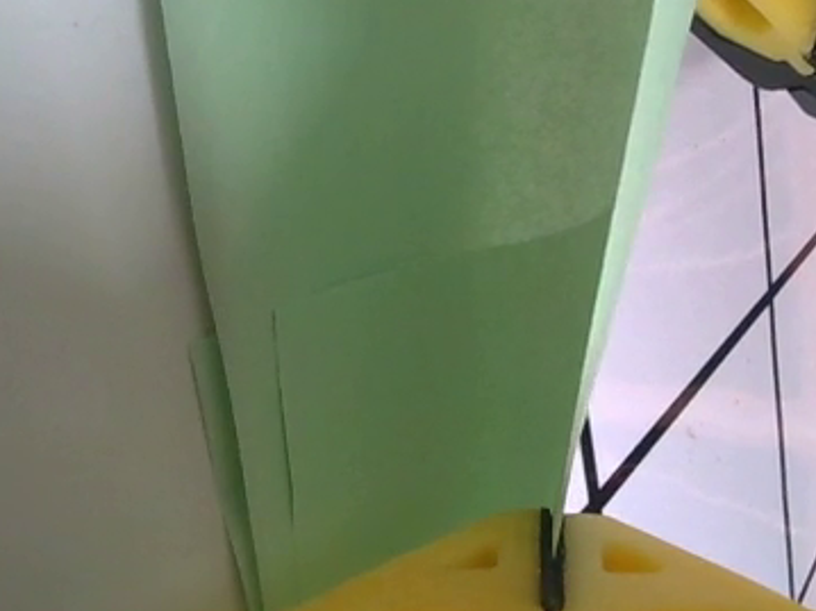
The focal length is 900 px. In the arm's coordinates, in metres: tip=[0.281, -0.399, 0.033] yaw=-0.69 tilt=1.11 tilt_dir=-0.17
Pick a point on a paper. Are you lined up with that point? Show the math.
Paper: at (430, 114)
Where the gripper would land, going straight down: (379, 522)
Error right in the image ≈ -0.019 m, ignoring height (the point only appears right of the landing spot because of the viewpoint)
Error up in the image ≈ 0.044 m
Image right, in the arm's axes = (cos(yaw), sin(yaw)) = (cos(-0.69), sin(-0.69)) = (0.771, -0.637)
Image up, in the arm's axes = (-sin(yaw), cos(yaw)) = (0.637, 0.771)
Move = error right * image right + error up * image up = -0.019 * (0.771, -0.637) + 0.044 * (0.637, 0.771) = (0.013, 0.046) m
Target = tip + move = (0.281, -0.399) + (0.013, 0.046) = (0.294, -0.353) m
Length of the move = sqrt(0.013^2 + 0.046^2) = 0.048 m
Lined up (within 0.02 m)? 0.048 >= 0.02, so no
